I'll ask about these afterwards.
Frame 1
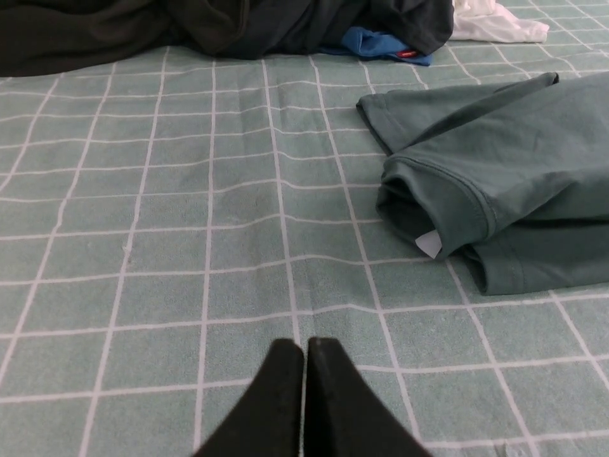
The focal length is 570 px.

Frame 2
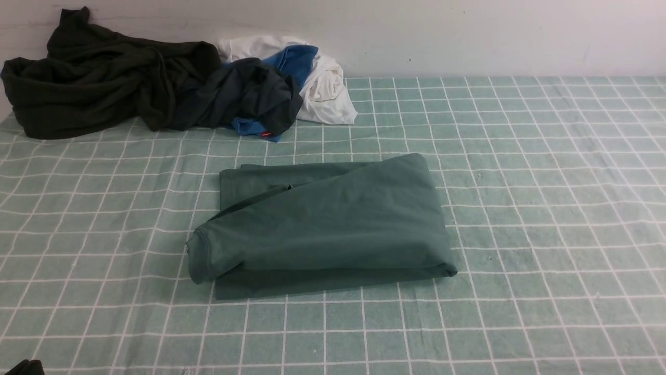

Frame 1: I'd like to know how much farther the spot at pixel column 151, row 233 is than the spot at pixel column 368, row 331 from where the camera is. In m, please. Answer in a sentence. Compared with the spot at pixel column 368, row 331, the spot at pixel column 151, row 233 is farther from the lens by 0.061 metres.
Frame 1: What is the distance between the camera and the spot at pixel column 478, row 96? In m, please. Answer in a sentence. The scene depth at the spot at pixel column 478, row 96 is 0.483 metres.
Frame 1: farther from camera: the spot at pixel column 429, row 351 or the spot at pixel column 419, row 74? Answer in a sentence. Out of the spot at pixel column 429, row 351 and the spot at pixel column 419, row 74, the one further from the camera is the spot at pixel column 419, row 74.
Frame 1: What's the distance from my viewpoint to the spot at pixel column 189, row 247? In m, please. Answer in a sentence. In camera coordinates, the spot at pixel column 189, row 247 has a depth of 0.339 metres.
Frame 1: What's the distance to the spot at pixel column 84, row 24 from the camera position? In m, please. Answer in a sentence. Along the camera's viewing axis, the spot at pixel column 84, row 24 is 0.519 metres out.
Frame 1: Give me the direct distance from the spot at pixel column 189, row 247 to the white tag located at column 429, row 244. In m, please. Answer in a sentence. The real-world distance between the spot at pixel column 189, row 247 and the white tag located at column 429, row 244 is approximately 0.139 metres.
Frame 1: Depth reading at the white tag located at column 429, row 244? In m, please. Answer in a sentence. The white tag located at column 429, row 244 appears at a camera distance of 0.316 metres.
